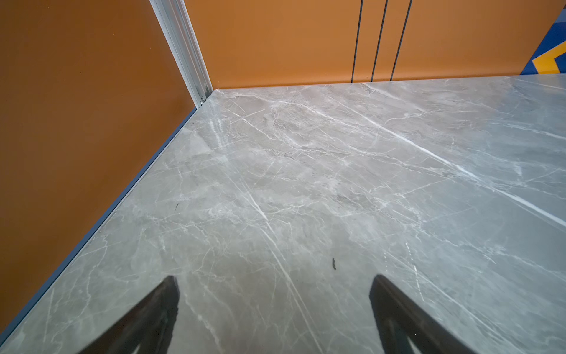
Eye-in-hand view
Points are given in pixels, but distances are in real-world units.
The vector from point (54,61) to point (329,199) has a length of 34.9 cm.
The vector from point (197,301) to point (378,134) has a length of 26.7 cm.
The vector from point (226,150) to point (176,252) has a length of 14.0 cm.
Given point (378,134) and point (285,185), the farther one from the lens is point (378,134).
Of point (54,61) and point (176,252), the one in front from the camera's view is point (176,252).
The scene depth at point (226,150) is 28.4 cm.
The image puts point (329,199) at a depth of 20.6 cm.
